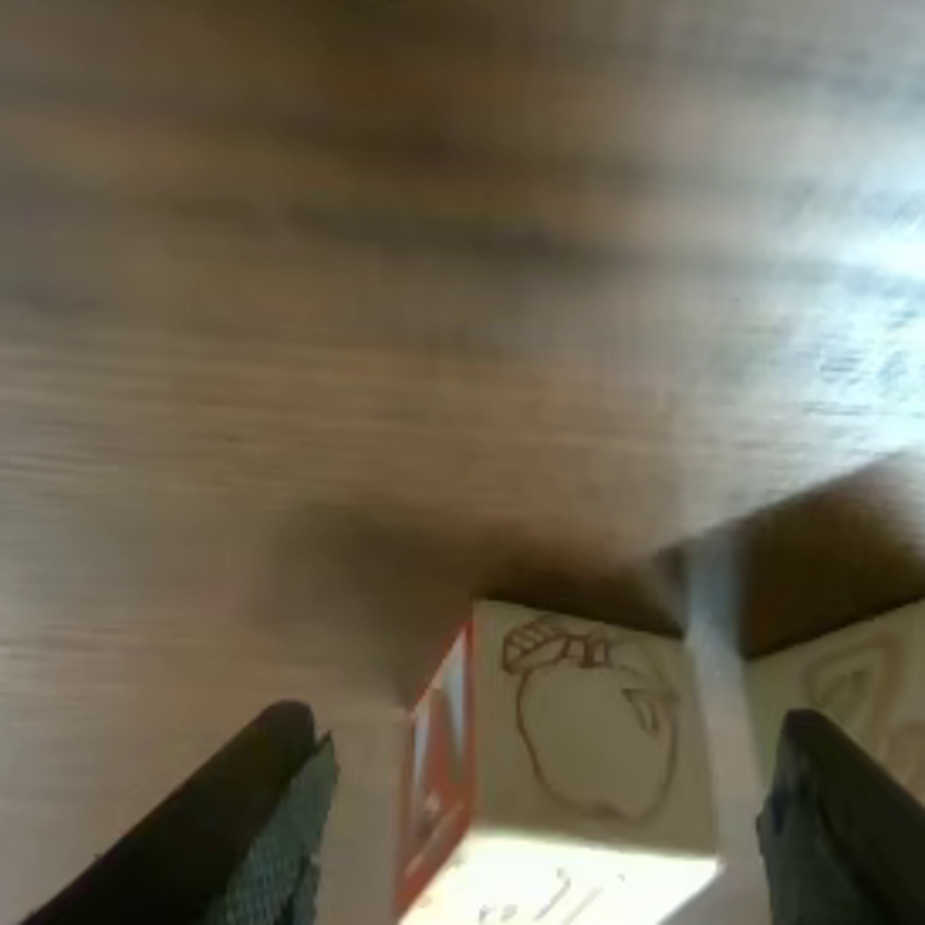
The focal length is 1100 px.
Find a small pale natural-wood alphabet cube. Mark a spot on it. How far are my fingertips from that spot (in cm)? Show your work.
Where the fingertips would meet: at (538, 764), depth ≈ 9.5 cm
Small pale natural-wood alphabet cube: at (555, 774), depth ≈ 12.0 cm
Forward = object depth − fingertip depth = 12.0 − 9.5 = 2.5 cm
Right of the fingertips ≈ 0.2 cm
Down from the fingertips ≈ 1.0 cm
Distance = √(forward² + right² + down²) = √(2.5² + 0.2² + 1.0²) = 2.7 cm
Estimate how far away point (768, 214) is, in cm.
10.0
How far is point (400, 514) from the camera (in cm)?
12.5
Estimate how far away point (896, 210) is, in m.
0.100
